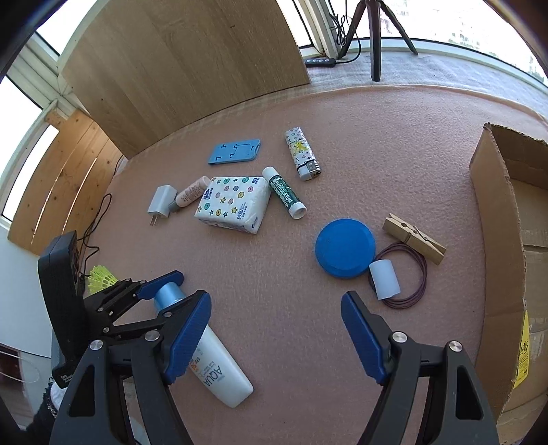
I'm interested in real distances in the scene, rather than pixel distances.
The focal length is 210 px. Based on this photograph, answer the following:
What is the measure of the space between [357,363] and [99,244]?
556 mm

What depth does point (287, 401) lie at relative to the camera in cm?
14.0

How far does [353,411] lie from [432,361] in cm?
10.9

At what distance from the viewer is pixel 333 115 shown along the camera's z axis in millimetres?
237

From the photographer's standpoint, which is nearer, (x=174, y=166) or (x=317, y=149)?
(x=317, y=149)

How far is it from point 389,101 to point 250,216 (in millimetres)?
244

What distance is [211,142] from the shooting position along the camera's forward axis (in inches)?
12.53

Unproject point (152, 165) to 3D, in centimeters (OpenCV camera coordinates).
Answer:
(-26.7, -15.7, 38.9)

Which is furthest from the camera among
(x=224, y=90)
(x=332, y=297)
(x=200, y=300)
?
(x=224, y=90)

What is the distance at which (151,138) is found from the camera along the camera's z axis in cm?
43.0

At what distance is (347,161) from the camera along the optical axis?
0.20 meters

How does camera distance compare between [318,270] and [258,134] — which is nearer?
[318,270]

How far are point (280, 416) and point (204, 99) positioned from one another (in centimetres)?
49.8

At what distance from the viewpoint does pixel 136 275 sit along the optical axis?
274 mm

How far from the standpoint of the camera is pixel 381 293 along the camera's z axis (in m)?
0.14

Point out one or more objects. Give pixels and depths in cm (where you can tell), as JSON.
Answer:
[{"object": "pink felt-covered desk", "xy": [343, 144], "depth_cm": 21.4}, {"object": "open cardboard box", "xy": [497, 219]}, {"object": "upright wooden board", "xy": [192, 58]}, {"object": "tripod", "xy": [375, 38]}]

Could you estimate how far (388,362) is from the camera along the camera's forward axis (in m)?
0.06

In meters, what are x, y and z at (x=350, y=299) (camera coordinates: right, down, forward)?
(0.039, 0.032, 0.102)
